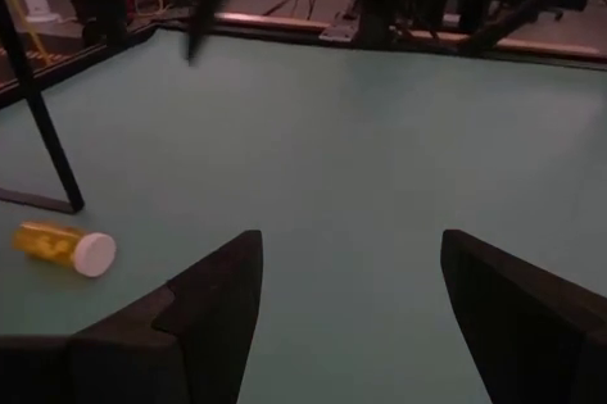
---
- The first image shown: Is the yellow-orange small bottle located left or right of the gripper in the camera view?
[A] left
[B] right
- [A] left
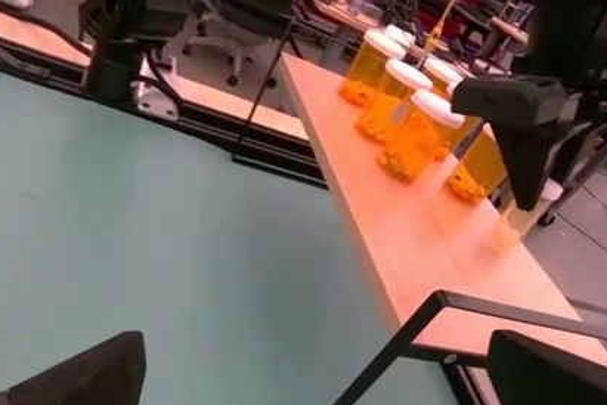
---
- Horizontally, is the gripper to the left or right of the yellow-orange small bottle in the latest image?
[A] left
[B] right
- [A] left
